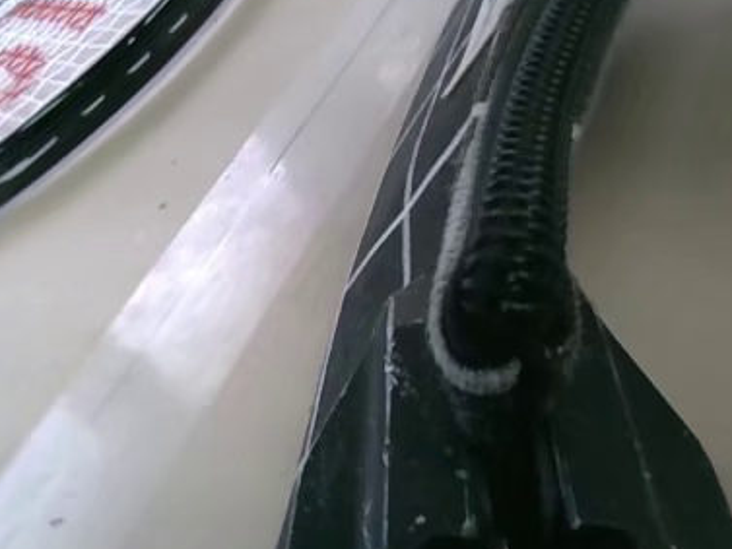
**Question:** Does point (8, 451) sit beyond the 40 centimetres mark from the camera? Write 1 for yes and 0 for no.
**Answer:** 0

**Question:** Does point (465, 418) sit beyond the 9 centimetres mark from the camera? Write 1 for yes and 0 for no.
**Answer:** 0

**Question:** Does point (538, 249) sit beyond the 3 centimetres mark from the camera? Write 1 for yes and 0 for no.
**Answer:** 1

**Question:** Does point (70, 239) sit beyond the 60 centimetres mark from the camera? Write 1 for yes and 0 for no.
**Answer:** 0

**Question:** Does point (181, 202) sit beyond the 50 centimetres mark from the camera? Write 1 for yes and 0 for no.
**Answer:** 0

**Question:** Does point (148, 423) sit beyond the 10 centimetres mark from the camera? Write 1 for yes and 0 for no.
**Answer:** 1

